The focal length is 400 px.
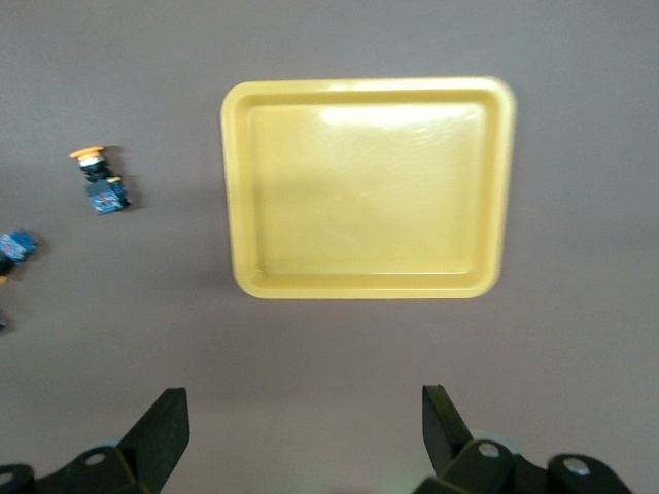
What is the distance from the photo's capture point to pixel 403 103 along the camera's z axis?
46.8 centimetres

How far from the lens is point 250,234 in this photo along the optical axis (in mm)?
511

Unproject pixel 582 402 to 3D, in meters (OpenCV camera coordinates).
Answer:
(0.361, 0.222, 0.568)

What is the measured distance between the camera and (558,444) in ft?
1.934

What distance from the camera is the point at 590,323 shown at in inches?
21.02

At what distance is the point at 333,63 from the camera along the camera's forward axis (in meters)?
0.459

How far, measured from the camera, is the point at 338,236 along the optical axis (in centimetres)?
51.7

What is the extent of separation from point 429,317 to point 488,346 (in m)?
0.094

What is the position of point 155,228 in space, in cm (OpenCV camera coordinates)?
(-23.3, -2.6, 52.5)

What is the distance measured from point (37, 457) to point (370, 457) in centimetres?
53.8

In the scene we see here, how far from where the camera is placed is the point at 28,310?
0.568 meters

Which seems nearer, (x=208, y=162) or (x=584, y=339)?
(x=208, y=162)

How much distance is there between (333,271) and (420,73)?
0.264 meters

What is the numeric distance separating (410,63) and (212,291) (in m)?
0.383

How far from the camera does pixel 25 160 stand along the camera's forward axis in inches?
19.98

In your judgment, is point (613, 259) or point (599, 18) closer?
point (599, 18)

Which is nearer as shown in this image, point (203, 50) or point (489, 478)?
point (489, 478)

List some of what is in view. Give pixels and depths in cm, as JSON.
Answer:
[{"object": "yellow tray", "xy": [366, 188], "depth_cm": 49.8}]
